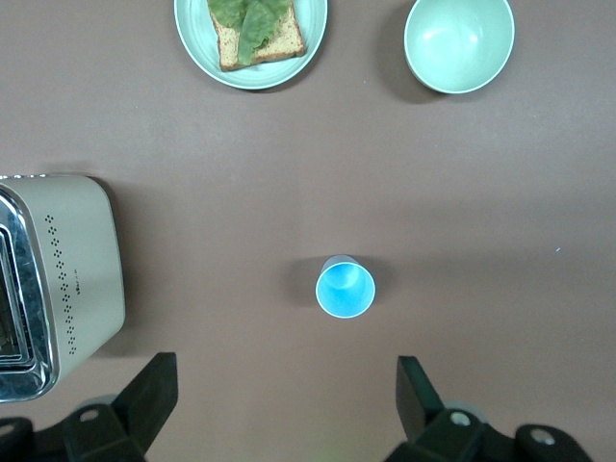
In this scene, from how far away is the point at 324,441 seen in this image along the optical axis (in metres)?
0.627

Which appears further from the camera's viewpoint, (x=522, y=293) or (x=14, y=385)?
(x=522, y=293)

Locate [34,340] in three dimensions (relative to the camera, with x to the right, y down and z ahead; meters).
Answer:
(-0.302, 0.115, 0.403)

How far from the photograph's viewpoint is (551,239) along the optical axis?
0.558 meters

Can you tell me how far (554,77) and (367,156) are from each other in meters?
0.281

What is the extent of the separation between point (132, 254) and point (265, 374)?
0.282 m

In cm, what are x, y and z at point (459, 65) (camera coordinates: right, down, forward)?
(20.0, -22.8, 49.9)

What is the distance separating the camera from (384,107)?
525mm

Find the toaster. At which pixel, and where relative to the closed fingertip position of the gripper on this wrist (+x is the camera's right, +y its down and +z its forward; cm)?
[58,269], offset (-27.5, -2.4, 25.3)

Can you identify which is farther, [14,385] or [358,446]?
[358,446]

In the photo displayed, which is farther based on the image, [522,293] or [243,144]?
[522,293]

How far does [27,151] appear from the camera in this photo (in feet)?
1.773

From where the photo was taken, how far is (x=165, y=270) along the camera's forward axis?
57.3 cm

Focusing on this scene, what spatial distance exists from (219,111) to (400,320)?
1.360 ft

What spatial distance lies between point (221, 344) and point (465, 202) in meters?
0.434

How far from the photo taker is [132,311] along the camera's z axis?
1.920 ft

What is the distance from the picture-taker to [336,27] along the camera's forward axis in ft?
1.661

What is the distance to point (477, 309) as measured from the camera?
1.904ft
